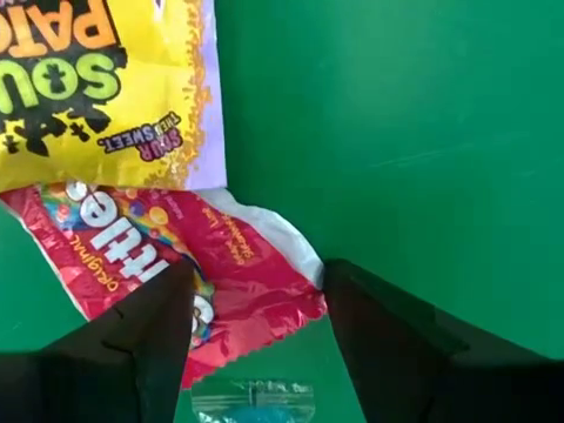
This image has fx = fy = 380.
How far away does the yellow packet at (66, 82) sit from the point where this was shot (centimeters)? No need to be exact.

8

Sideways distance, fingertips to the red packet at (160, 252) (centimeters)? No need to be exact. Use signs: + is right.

-3

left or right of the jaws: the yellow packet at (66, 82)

left

